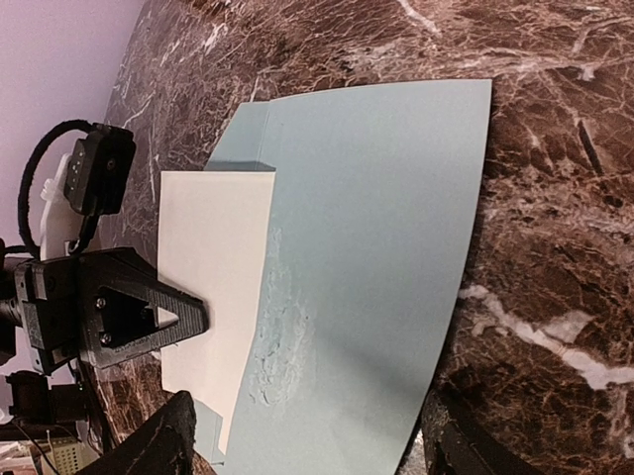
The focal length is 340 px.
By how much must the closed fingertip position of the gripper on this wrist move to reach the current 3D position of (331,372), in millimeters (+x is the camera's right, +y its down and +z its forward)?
(8, -2, 25)

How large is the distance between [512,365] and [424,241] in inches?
1.83

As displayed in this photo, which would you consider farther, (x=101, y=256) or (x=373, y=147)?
(x=101, y=256)

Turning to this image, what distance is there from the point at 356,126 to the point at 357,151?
1.1 cm

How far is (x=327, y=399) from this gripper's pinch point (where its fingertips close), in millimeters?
28

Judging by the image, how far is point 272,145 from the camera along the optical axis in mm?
154

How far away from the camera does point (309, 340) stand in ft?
0.42

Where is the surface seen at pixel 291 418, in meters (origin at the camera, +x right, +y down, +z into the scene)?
(-0.007, 0.076, 0.131)

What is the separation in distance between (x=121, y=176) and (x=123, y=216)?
161 millimetres

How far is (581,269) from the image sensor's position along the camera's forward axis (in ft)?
0.23

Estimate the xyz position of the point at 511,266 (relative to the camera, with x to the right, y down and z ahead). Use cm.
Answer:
(5.7, 0.8, 8.4)

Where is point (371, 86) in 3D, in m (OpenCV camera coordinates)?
(0.025, -0.058, 0.121)

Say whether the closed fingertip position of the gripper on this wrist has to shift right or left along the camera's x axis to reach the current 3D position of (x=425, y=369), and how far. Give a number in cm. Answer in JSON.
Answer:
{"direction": "right", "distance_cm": 3.6}

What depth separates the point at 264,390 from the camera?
0.14m

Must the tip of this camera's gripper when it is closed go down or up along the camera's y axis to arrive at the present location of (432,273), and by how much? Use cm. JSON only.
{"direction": "up", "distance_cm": 4.1}

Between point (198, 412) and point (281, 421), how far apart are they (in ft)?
0.24

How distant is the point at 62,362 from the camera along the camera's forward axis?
0.16 m

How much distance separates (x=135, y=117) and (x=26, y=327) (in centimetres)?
28.5

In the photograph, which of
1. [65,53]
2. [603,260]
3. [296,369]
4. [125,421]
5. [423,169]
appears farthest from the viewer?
[65,53]

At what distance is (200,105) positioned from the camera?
8.75 inches

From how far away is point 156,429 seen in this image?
6.9cm

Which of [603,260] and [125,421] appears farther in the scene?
[125,421]

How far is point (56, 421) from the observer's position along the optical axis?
36.8 centimetres

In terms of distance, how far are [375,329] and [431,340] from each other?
0.02 m

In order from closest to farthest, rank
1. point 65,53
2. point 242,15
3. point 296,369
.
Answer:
1. point 296,369
2. point 242,15
3. point 65,53

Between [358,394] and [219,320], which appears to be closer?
[358,394]

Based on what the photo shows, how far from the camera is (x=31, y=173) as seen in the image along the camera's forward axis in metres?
0.14
